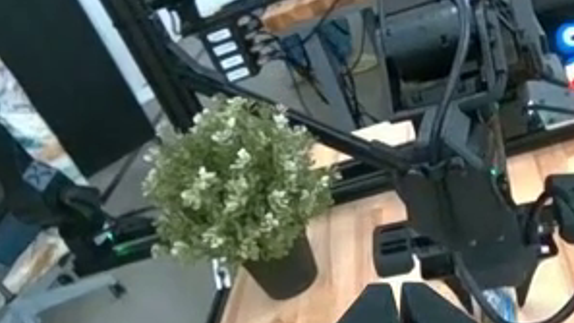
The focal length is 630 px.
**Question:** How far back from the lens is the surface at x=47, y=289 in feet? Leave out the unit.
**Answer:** 8.4

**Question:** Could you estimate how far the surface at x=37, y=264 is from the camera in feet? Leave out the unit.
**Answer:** 9.2

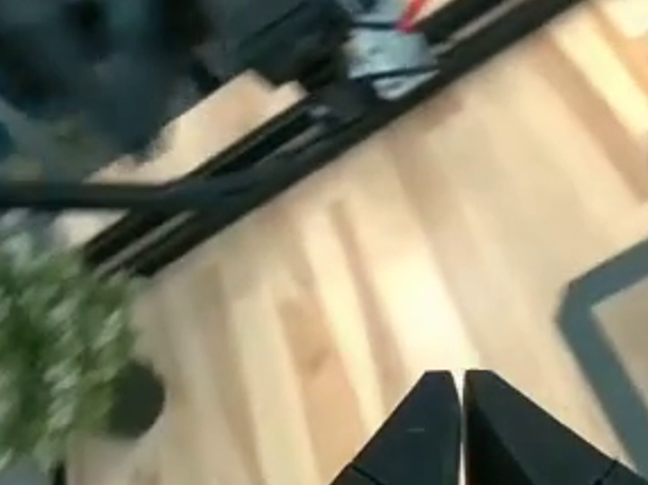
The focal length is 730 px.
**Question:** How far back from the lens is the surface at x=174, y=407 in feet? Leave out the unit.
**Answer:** 2.0

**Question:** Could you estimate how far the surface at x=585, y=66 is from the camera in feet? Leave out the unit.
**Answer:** 1.9

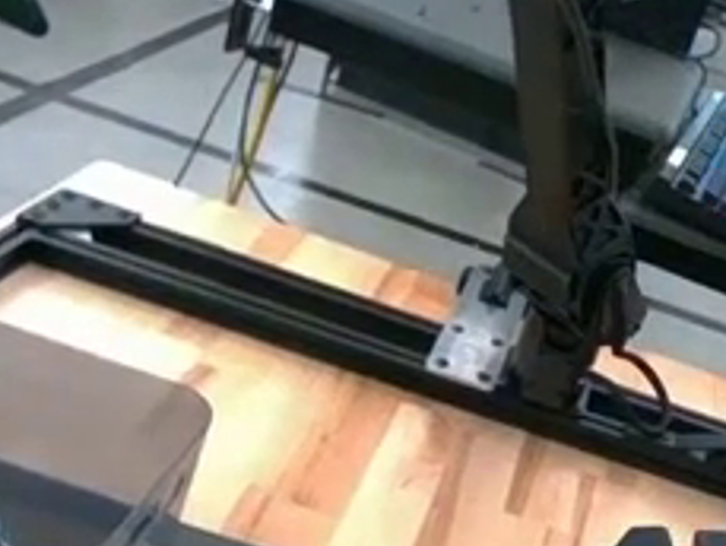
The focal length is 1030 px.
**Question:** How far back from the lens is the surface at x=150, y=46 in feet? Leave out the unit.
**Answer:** 12.2

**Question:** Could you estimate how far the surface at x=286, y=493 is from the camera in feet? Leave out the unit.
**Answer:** 2.0

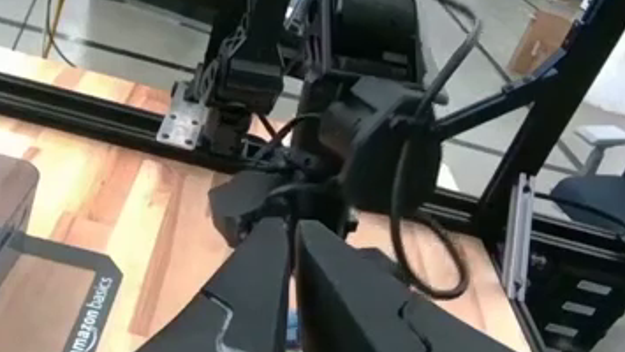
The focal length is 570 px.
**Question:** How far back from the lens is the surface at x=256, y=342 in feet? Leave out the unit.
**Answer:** 0.2

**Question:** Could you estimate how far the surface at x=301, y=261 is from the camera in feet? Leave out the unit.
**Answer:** 0.3

